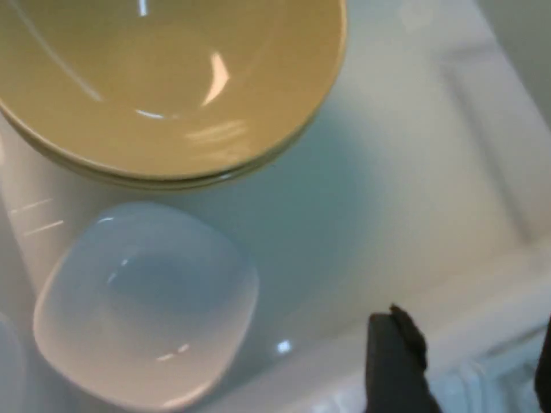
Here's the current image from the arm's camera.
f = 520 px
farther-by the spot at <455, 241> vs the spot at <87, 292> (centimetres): 6.9
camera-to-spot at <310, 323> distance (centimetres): 36.1
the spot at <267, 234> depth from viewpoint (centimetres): 37.8
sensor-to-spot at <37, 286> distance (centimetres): 34.8
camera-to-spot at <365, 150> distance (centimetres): 41.2
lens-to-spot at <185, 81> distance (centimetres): 37.6
